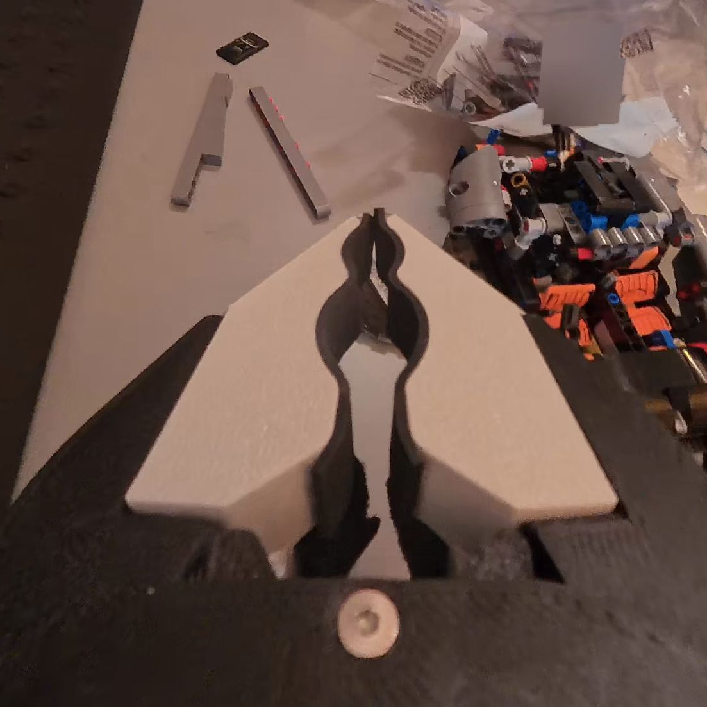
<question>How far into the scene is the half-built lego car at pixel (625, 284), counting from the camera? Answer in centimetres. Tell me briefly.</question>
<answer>The half-built lego car at pixel (625, 284) sits about 23.0 centimeters away.</answer>
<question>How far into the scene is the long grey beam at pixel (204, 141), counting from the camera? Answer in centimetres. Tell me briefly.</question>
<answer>The long grey beam at pixel (204, 141) sits about 26.5 centimeters away.</answer>
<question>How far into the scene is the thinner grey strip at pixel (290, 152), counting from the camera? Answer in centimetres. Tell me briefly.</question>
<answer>The thinner grey strip at pixel (290, 152) sits about 26.8 centimeters away.</answer>
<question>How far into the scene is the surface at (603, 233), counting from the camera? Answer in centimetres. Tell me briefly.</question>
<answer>The surface at (603, 233) sits about 20.5 centimeters away.</answer>
